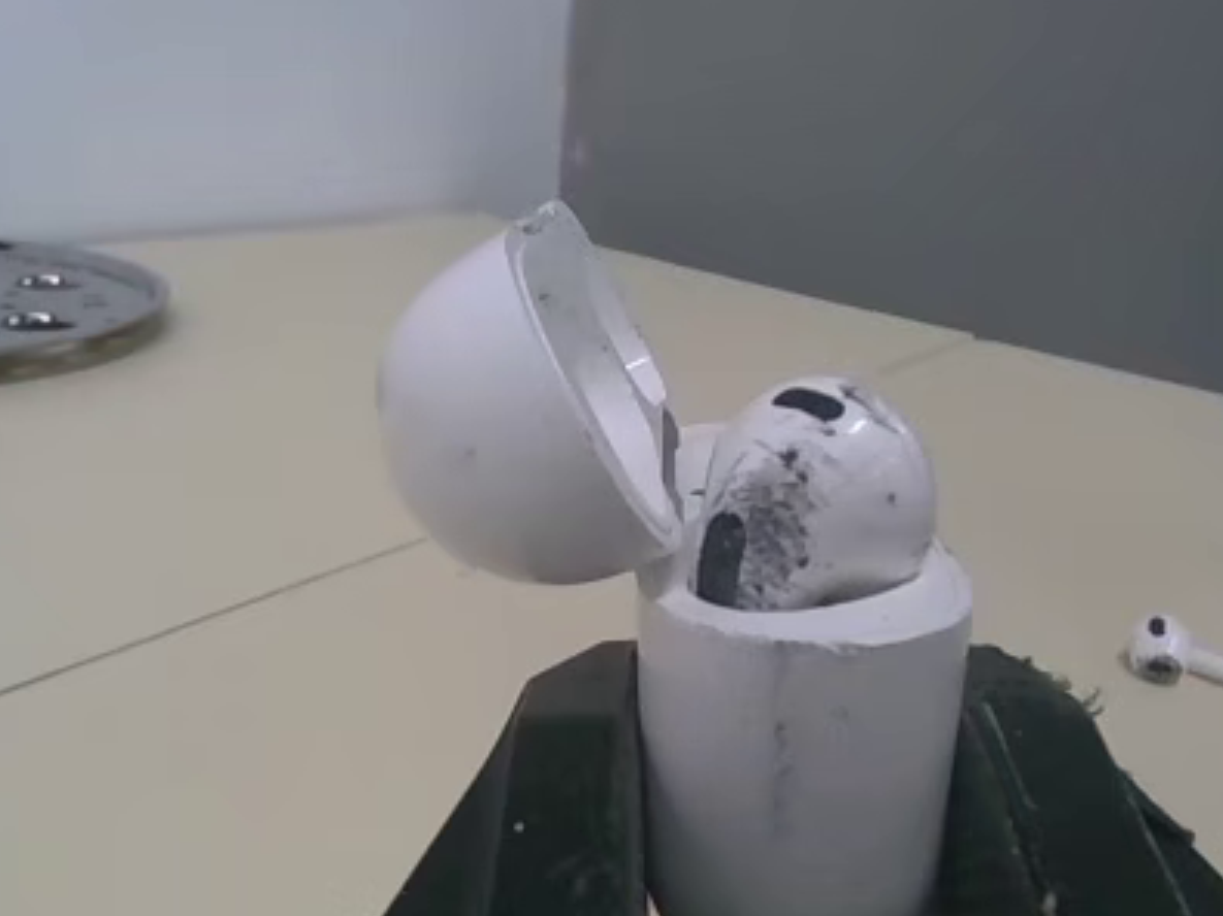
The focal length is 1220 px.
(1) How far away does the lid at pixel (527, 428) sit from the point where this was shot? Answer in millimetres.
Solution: 68
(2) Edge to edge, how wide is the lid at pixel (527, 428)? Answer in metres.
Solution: 0.018
